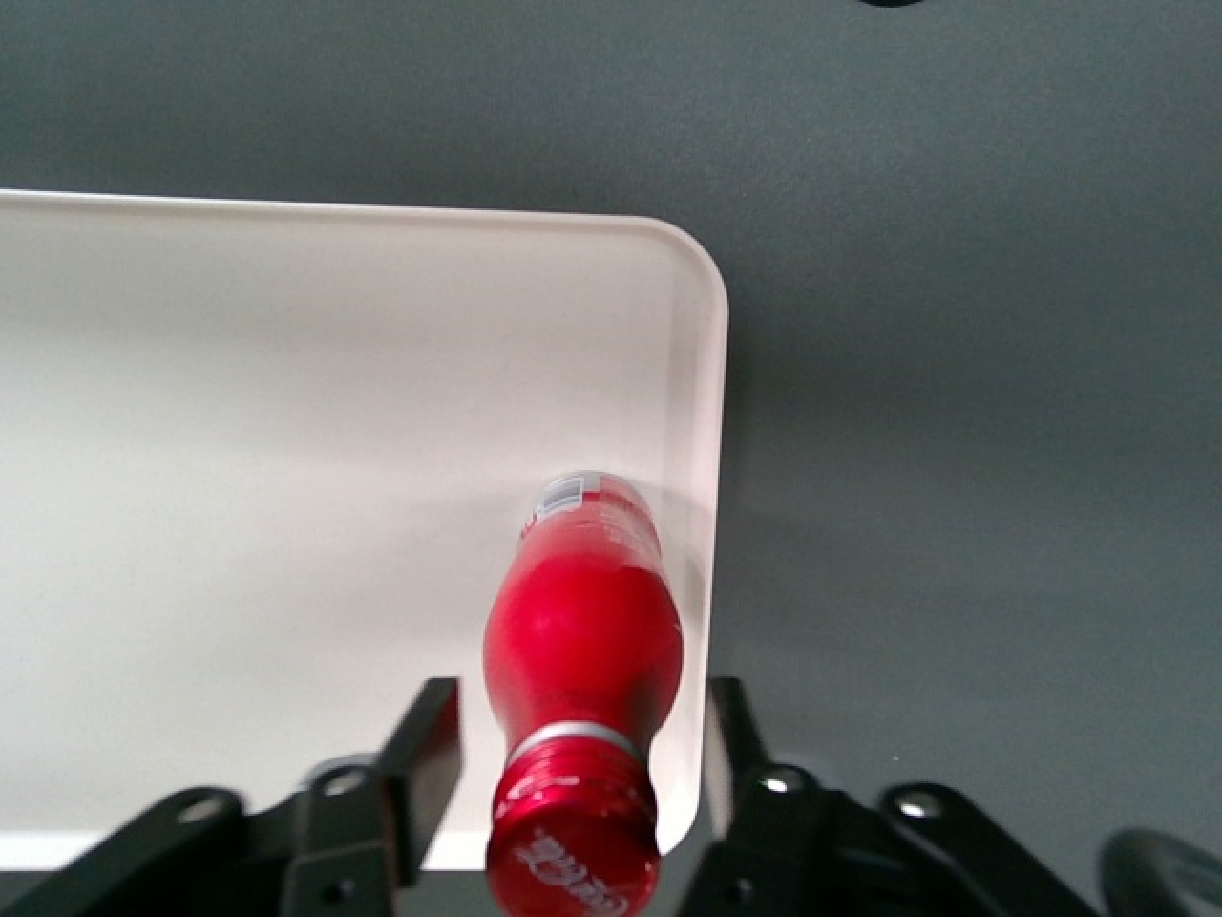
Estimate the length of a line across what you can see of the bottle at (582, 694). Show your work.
Actual size ≈ 4.0 cm
Opposite edges: (487, 694), (676, 694)
Size in the image = 676 − 487 = 189 px
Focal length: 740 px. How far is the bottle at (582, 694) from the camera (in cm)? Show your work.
Distance from the camera = focal length × actual size ÷ size in the image = 740 × 4.0 ÷ 189 = 15.7 cm
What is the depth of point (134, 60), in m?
0.230
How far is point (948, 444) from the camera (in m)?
0.260
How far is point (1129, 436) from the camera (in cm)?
26.2
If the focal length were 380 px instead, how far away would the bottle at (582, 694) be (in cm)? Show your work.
Distance from the camera = focal length × actual size ÷ size in the image = 380 × 4.0 ÷ 189 = 8.0 cm
